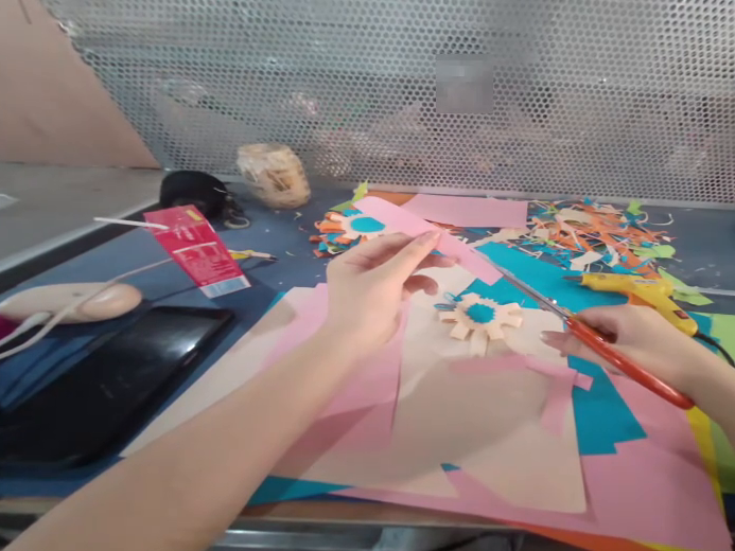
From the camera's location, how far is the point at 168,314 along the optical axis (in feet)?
1.315

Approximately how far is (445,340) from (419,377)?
0.050 meters

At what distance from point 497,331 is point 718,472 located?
0.201 meters

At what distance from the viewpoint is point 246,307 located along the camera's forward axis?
402 millimetres

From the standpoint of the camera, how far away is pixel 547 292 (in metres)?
0.344

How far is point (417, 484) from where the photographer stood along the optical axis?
0.216 metres

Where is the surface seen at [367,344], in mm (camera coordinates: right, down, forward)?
(1, 59, 229)

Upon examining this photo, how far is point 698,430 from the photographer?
0.191 metres

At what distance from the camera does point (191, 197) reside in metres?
0.582

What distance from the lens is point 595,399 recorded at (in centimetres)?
22.9

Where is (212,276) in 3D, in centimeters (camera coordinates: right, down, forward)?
(-14.7, 0.0, 40.8)

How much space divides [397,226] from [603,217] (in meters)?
0.418

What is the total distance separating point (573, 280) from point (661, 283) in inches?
3.96

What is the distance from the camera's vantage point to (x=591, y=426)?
21.4 centimetres

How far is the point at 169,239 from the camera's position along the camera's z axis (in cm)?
37.0

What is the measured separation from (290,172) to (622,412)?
586mm

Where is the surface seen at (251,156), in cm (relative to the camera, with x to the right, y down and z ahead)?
(-15.9, -23.0, 56.3)
